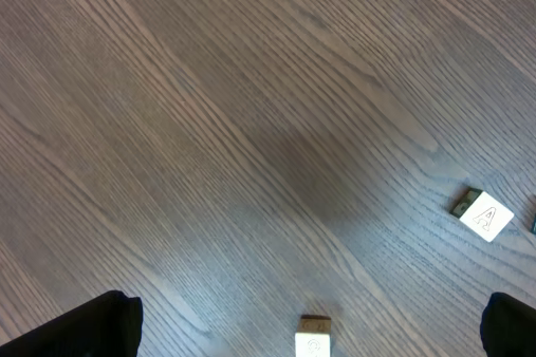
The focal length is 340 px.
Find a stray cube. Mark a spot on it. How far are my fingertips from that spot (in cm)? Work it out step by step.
Where the fingertips would meet: pixel (295, 312), depth ≈ 9.5 cm
Stray cube: pixel (312, 336), depth ≈ 30.1 cm
Ahead = object depth - fingertip depth = 30.1 - 9.5 = 20.6 cm
Right of the fingertips ≈ 1.3 cm
Down from the fingertips ≈ 9.4 cm
Straight-line distance = √(ahead² + right² + down²) = √(20.6² + 1.3² + 9.4²) = 22.7 cm
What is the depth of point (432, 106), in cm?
29.5
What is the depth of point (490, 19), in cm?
28.2
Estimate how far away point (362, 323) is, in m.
0.322
